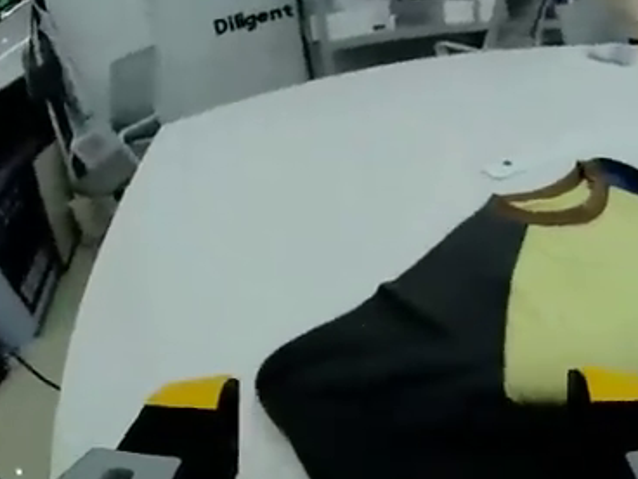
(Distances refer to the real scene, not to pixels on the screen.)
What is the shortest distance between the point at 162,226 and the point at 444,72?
65.7 cm

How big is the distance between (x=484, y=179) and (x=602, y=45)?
88.4 centimetres

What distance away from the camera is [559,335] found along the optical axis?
0.600 ft

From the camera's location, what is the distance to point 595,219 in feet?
0.816

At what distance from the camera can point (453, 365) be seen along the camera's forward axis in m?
0.191

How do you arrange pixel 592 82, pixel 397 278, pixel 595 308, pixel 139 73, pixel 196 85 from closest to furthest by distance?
pixel 595 308, pixel 397 278, pixel 592 82, pixel 139 73, pixel 196 85

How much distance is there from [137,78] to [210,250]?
1.713 metres

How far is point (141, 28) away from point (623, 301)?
7.644 feet

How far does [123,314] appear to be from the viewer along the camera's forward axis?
0.978 feet

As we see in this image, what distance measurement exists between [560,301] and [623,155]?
279 millimetres

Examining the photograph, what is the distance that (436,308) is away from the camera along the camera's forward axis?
8.99 inches

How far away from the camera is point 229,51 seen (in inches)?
84.11

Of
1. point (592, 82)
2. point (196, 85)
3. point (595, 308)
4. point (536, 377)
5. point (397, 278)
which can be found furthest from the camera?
point (196, 85)

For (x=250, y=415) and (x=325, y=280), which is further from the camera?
(x=325, y=280)

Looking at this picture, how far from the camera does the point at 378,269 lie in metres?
0.277

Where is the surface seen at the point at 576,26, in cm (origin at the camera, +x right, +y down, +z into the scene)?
(90.1, -78.1, 92.7)

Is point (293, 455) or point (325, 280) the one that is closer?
point (293, 455)

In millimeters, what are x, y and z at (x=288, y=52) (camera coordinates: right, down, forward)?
(-250, -1223, 2233)

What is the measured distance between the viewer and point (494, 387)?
0.171 m

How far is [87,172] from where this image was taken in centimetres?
182.8

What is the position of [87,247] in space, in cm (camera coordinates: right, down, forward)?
(-142.8, 7.3, 192.1)

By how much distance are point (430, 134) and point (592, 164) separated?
0.217 meters

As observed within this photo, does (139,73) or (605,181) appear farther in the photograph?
(139,73)
